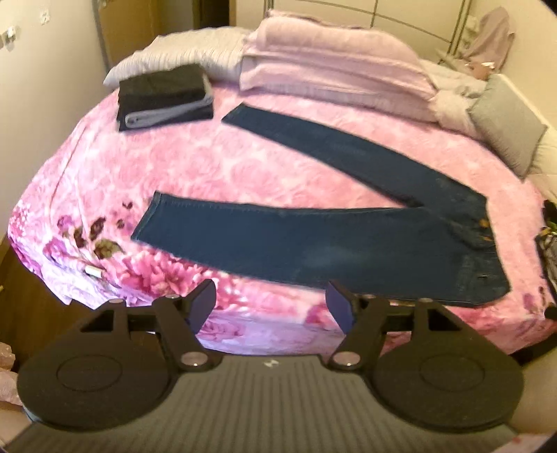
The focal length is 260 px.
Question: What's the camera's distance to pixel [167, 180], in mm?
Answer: 593 mm

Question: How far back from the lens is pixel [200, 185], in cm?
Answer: 59.3 cm

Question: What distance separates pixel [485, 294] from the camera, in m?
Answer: 0.431 m

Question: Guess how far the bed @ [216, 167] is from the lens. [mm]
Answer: 639 mm

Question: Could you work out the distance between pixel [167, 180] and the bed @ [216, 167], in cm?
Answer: 12.7 cm

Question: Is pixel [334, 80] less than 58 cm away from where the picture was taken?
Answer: nope

